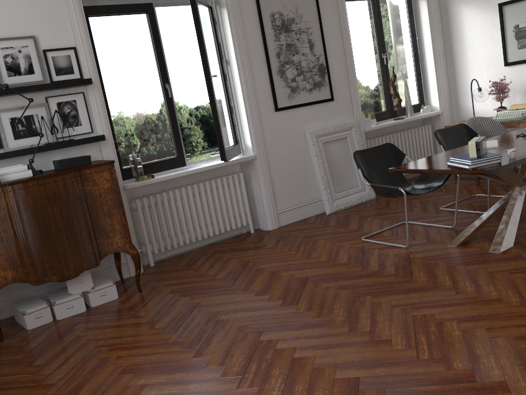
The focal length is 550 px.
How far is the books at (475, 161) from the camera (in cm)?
420.8
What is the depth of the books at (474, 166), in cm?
421.8
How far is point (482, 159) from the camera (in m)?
4.197
